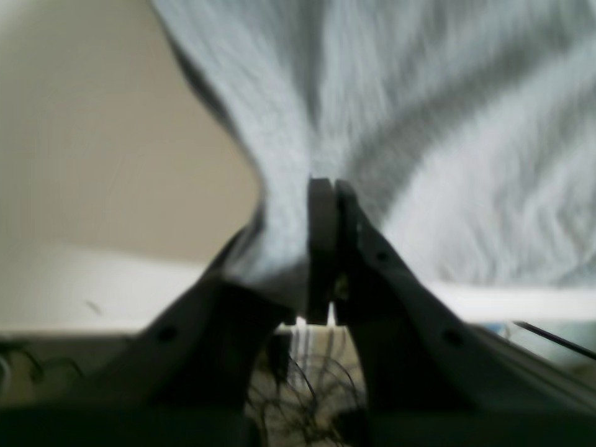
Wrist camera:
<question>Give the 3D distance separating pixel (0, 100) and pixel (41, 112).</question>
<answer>around 1.2 centimetres</answer>
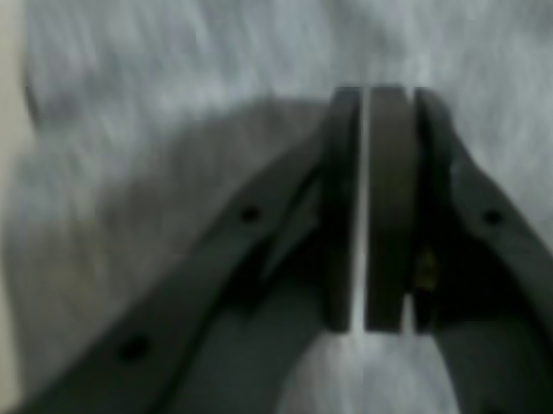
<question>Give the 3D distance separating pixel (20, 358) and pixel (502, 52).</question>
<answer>around 12.9 centimetres</answer>
